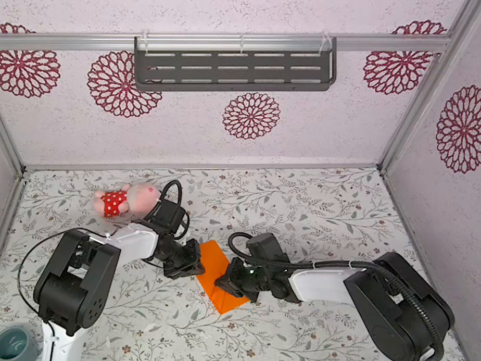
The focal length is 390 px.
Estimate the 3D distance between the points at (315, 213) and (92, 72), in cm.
73.6
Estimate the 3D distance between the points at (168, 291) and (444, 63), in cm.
89.7
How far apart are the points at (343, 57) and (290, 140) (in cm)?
31.2
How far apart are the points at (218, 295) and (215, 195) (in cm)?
33.5
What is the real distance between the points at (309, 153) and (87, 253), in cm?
89.0
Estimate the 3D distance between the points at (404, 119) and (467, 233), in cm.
37.9
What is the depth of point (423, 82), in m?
1.043
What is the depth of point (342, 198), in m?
1.164
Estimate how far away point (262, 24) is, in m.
0.933
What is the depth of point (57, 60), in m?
1.003
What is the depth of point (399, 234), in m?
1.083
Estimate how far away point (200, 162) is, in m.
1.277
